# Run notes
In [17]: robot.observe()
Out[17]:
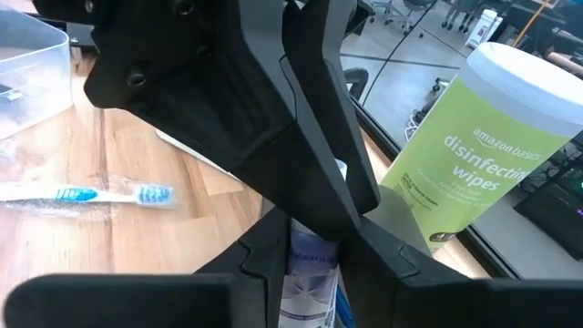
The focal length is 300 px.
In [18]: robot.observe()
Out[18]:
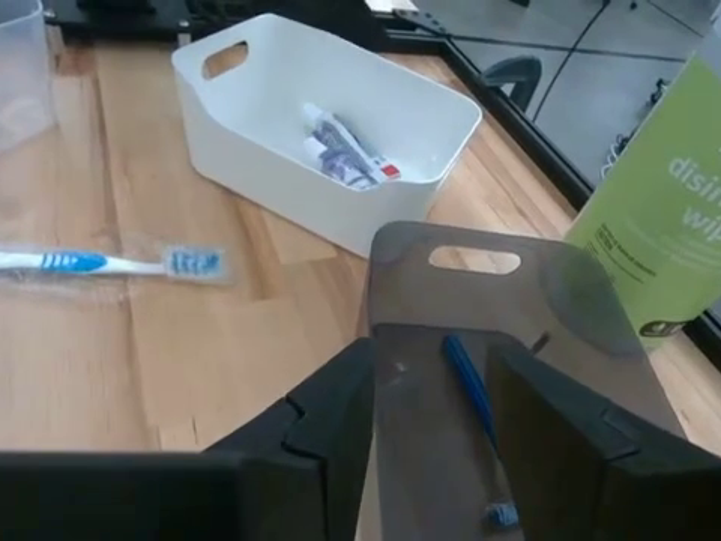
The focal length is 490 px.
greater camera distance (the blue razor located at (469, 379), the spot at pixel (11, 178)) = The spot at pixel (11, 178).
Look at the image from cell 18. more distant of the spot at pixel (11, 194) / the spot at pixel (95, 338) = The spot at pixel (11, 194).
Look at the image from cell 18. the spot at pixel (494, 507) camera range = 24 cm.
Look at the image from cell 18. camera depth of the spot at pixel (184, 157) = 39 cm.
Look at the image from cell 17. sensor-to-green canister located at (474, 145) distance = 25 cm.
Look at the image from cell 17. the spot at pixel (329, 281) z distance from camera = 10 cm.
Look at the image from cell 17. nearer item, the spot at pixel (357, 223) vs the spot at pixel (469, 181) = The spot at pixel (357, 223).
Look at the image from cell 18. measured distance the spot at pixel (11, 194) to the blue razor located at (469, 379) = 31 cm.
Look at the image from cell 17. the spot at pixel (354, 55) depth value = 336 cm.
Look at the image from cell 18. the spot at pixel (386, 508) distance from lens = 24 cm.
